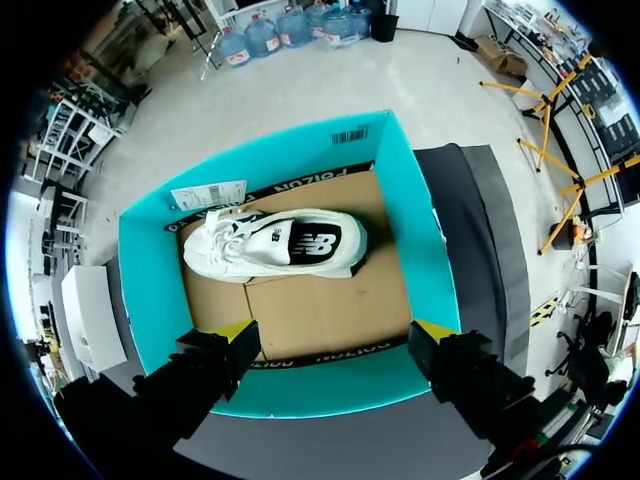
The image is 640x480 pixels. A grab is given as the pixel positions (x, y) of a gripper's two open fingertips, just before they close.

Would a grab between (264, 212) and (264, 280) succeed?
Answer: Yes

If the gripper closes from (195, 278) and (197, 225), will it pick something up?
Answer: No

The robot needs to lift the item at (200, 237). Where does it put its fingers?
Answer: [[252, 212], [256, 281]]

